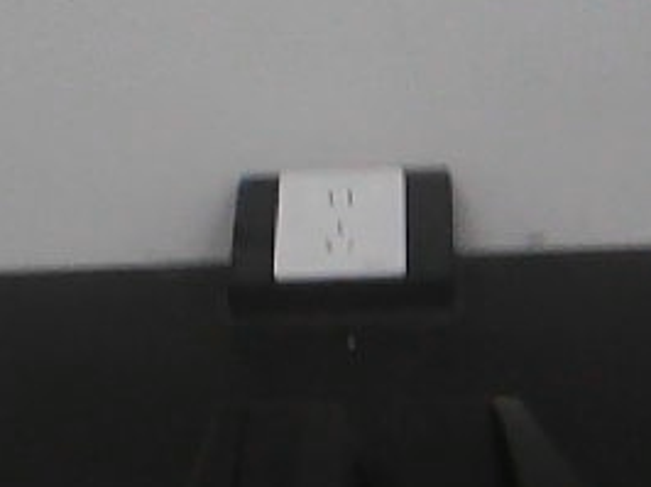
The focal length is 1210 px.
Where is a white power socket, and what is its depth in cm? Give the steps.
Pixel: (343, 219)
Opposite edges: (277, 223), (405, 223)
Span in the image = 405 - 277 = 128 px
Real span ≈ 8.4 cm
Distance from the camera = focal length * real span / span in the image = 1210 * 8.4 / 128 = 79.4 cm
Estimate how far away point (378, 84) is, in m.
0.81
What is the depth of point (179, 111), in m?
0.82
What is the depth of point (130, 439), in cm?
66.0
